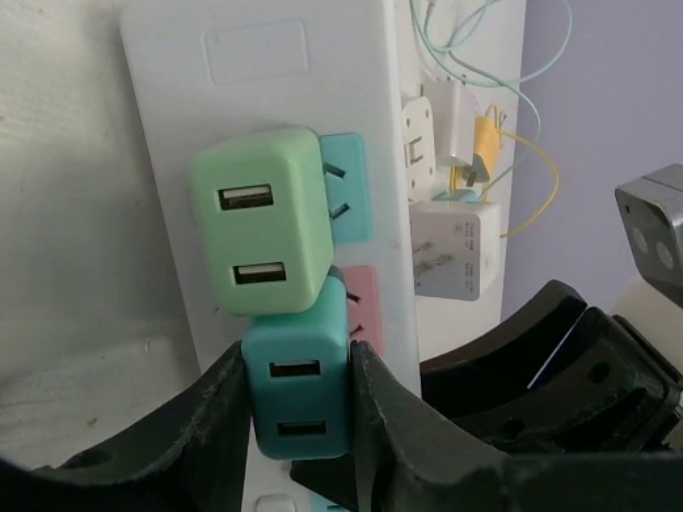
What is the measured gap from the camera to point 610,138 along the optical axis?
0.701 m

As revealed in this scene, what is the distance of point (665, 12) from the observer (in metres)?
0.683

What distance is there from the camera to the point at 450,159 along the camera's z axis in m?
0.383

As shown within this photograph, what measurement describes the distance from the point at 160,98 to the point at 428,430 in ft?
0.381

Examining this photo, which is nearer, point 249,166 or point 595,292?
point 249,166

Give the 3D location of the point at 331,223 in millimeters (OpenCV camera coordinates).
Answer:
(-3, -10, 153)

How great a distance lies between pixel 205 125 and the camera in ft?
0.482

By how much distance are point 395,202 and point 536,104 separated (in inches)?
26.88

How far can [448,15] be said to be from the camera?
426 millimetres

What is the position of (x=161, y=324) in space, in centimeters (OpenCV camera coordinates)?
(-6.4, 2.4, 17.9)

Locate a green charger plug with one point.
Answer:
[260,236]

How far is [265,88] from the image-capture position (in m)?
0.142

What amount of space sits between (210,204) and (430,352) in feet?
1.155

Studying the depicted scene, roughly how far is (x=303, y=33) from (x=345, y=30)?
0.037ft

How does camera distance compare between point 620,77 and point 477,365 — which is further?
point 620,77

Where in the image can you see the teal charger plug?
(298, 384)

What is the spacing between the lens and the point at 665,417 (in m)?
0.151

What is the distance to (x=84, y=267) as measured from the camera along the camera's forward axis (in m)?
0.151

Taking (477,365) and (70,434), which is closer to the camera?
(70,434)
